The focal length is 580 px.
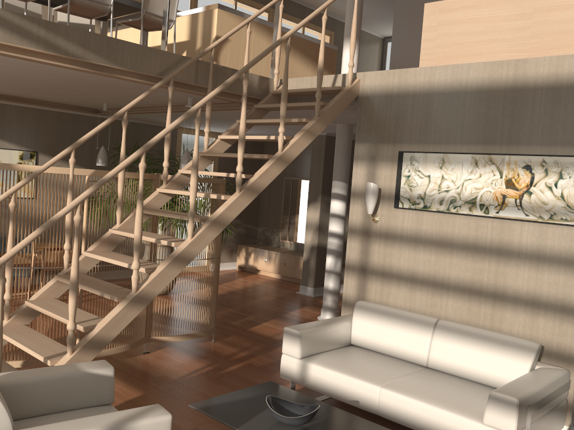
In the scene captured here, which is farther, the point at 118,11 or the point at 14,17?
the point at 118,11

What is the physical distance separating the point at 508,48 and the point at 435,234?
1569mm

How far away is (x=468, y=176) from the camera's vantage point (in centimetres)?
455

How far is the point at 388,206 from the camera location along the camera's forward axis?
5.06 metres

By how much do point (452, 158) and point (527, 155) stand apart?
590 millimetres

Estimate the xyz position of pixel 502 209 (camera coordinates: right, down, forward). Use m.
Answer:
(1.62, -0.04, 4.36)

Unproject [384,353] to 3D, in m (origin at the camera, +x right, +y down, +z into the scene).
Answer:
(0.75, 1.06, 4.47)

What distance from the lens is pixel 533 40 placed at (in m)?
4.42

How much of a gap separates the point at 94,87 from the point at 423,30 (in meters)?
3.33

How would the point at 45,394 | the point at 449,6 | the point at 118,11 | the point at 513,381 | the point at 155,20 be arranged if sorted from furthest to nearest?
the point at 118,11
the point at 155,20
the point at 449,6
the point at 513,381
the point at 45,394

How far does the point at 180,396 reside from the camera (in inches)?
172

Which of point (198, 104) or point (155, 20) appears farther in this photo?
point (155, 20)

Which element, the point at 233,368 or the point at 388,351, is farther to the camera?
the point at 233,368

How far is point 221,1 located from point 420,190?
6.32 meters

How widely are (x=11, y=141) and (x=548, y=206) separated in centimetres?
641

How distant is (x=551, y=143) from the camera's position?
414cm

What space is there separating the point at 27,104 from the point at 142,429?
6176 millimetres

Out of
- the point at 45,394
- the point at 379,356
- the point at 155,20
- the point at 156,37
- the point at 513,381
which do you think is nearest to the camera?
the point at 45,394

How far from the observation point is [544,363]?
12.9 feet

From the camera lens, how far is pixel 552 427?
3662 mm

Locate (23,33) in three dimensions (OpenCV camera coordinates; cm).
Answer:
(-187, -128, 410)

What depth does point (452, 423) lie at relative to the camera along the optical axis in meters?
3.44

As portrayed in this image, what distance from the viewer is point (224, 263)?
10.4m
